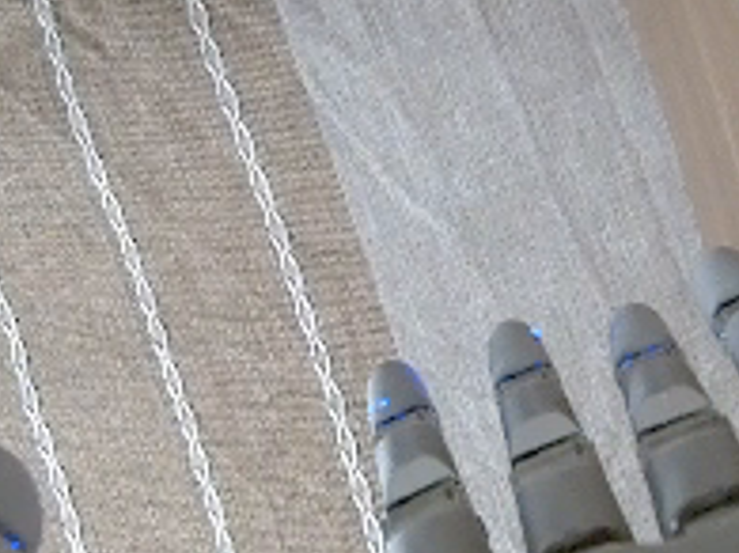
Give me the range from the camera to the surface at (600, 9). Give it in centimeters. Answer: 57.6 cm
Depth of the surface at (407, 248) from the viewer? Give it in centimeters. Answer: 60.0 cm
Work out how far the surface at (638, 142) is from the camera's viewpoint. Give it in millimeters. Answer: 567 mm
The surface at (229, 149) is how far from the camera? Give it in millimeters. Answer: 629 mm
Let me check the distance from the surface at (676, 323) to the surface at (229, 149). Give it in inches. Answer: 13.2 in
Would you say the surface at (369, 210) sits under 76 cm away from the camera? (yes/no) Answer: yes
